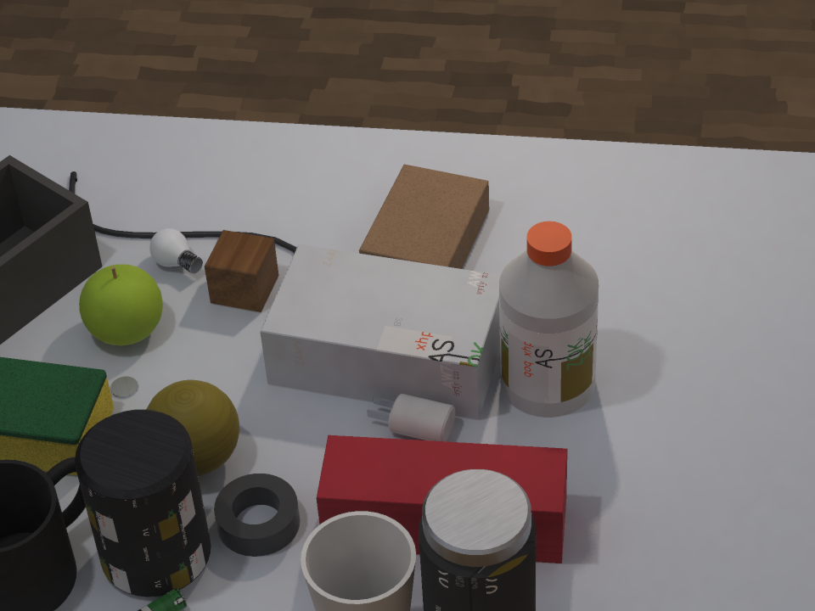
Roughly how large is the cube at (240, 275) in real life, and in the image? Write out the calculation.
Physical size ~ 5.6 cm
Edges: (235, 307), (248, 234)
Size in pixels = sqrt((248 - 235)**2 + (307 - 234)**2) = 74 px
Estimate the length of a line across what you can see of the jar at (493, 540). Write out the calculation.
Physical size ~ 6.8 cm
Edges: (418, 540), (535, 540)
Size in pixels = 535 - 418 = 117 px
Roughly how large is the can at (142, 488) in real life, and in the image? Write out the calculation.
Physical size ~ 12.4 cm
Edges: (122, 411), (169, 590)
Size in pixels = sqrt((169 - 122)**2 + (590 - 411)**2) = 185 px
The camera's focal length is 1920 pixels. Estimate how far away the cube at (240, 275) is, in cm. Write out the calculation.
Depth = focal length * physical size / size in pixels = 1920 * 5.6 / 74 = 145.3 cm
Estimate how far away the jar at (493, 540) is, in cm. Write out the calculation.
Depth = focal length * physical size / size in pixels = 1920 * 6.8 / 117 = 111.6 cm
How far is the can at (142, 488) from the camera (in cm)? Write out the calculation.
Depth = focal length * physical size / size in pixels = 1920 * 12.4 / 185 = 128.7 cm
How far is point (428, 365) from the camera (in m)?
1.329
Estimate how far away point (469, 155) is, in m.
1.558
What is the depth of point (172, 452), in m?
1.204
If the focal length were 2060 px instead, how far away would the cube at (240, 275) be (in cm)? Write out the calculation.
Depth = focal length * physical size / size in pixels = 2060 * 5.6 / 74 = 155.9 cm
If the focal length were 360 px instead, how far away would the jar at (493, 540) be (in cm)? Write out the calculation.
Depth = focal length * physical size / size in pixels = 360 * 6.8 / 117 = 20.9 cm
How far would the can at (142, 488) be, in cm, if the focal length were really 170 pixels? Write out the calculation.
Depth = focal length * physical size / size in pixels = 170 * 12.4 / 185 = 11.4 cm
